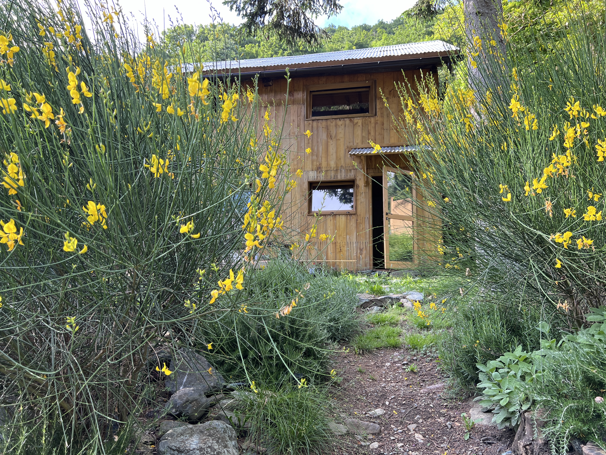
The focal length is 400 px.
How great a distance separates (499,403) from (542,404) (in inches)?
17.5

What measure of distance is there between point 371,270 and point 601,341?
6.30 meters

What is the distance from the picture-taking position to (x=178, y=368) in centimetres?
272

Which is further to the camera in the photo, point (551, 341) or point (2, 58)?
point (551, 341)

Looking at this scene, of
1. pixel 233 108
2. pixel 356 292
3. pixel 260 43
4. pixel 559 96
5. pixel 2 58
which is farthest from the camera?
pixel 260 43

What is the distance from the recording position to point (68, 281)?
1.64 metres

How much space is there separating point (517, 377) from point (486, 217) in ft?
3.28

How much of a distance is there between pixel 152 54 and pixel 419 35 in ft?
81.5

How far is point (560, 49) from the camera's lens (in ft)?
9.09

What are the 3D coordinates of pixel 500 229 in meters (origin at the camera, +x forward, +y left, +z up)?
(2.53, -1.26, -0.01)

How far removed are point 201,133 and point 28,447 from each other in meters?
1.46

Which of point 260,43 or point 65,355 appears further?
point 260,43

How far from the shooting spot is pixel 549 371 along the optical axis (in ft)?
7.02

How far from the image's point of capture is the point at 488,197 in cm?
260

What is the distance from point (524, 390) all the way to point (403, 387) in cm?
134

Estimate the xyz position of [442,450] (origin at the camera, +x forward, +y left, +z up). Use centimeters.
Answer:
(257, -91, -144)

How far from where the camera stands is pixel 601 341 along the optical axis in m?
2.07

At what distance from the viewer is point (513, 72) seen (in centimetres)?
266

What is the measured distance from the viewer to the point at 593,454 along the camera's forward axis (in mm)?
1807

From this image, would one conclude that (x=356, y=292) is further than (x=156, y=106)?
Yes

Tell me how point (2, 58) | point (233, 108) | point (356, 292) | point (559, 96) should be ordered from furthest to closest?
point (356, 292), point (559, 96), point (233, 108), point (2, 58)

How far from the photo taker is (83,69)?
193cm

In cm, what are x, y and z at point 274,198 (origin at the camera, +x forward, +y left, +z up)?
(247, 18, 18)
